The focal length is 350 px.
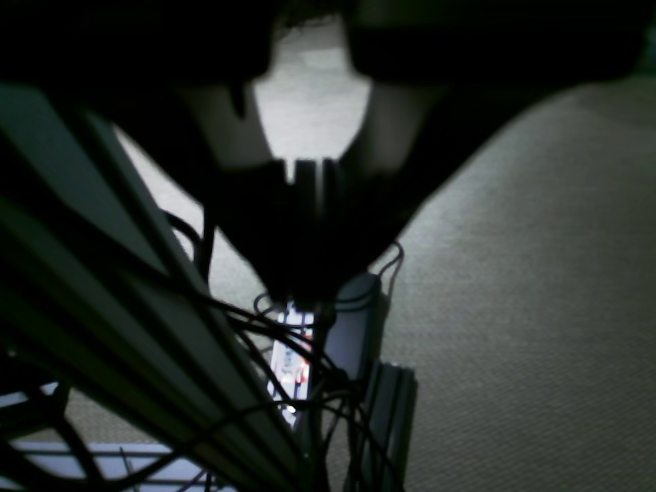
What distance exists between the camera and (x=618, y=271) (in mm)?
652

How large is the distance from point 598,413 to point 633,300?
214 mm

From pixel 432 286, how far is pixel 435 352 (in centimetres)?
12.6

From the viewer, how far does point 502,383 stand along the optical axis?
0.548 m

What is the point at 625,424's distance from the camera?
0.499m

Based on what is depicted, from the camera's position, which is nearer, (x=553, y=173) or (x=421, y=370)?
(x=421, y=370)

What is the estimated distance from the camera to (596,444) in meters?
0.488

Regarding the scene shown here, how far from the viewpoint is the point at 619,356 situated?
55.8 centimetres

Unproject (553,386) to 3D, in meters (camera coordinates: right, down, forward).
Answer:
(0.318, 0.200, 0.541)

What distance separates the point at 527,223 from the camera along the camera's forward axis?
0.740 metres

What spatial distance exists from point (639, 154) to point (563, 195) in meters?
0.228

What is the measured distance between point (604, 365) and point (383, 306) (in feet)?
1.027

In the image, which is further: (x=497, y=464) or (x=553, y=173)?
(x=553, y=173)

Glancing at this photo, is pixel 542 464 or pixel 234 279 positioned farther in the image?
pixel 234 279

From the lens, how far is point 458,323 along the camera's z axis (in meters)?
0.612

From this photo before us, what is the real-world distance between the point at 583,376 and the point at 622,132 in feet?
2.153

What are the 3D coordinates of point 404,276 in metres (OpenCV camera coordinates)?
(0.148, 0.060, 0.682)

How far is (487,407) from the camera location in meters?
0.529

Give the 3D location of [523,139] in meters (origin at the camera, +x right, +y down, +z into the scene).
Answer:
(0.474, -0.260, 0.913)

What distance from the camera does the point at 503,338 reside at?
59.2 cm

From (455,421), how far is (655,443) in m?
0.244
